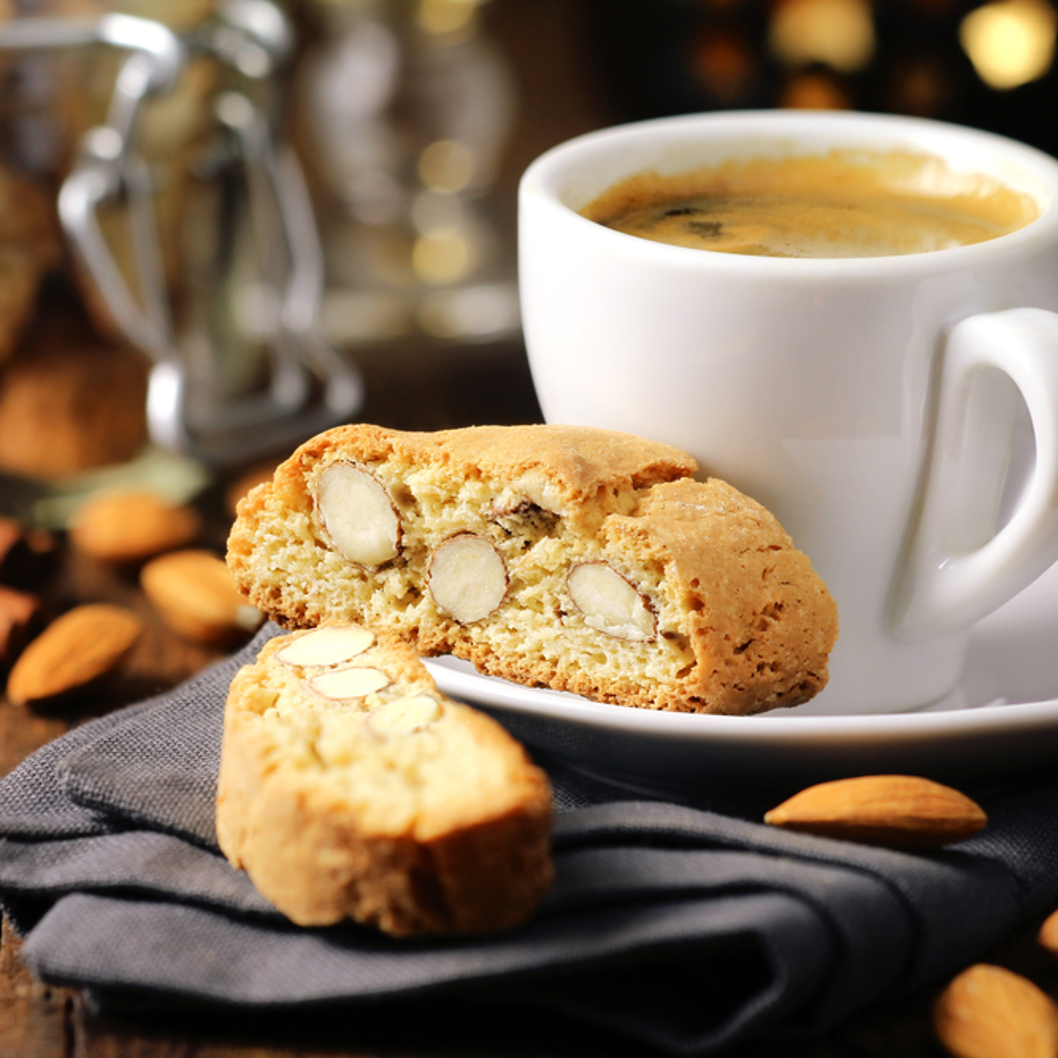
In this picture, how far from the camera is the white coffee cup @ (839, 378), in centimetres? 26.7
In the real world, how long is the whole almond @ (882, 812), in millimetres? 22
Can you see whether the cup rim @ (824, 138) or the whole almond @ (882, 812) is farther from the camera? cup rim
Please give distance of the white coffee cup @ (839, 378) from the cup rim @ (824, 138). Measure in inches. 1.8
